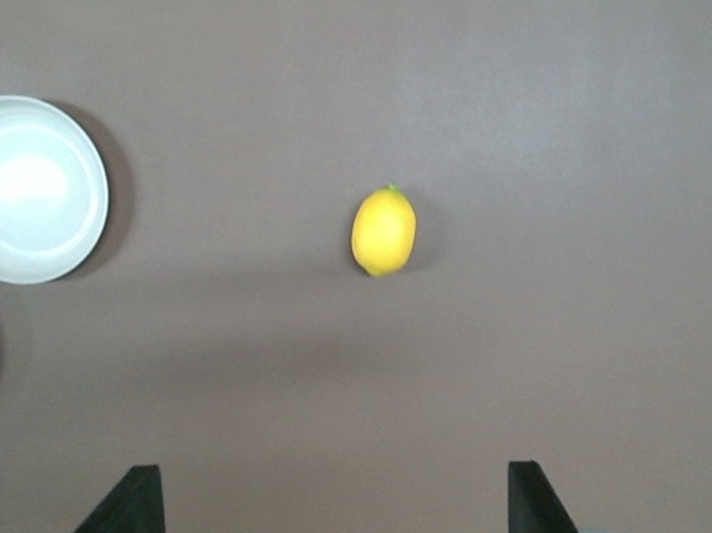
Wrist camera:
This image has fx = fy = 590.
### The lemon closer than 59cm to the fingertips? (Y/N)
Y

